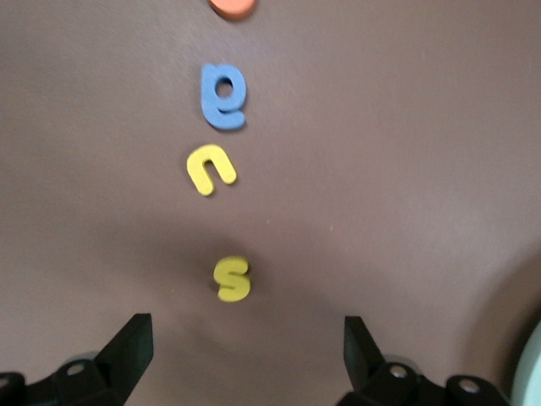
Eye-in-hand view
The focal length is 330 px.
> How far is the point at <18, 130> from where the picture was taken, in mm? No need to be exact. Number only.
178
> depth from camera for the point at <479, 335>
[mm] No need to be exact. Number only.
211
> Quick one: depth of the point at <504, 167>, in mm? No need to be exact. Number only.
200
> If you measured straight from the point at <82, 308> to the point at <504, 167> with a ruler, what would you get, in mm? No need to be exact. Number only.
269
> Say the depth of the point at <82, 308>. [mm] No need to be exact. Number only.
192
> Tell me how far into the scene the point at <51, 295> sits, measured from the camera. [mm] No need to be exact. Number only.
189
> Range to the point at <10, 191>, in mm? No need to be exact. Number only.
181
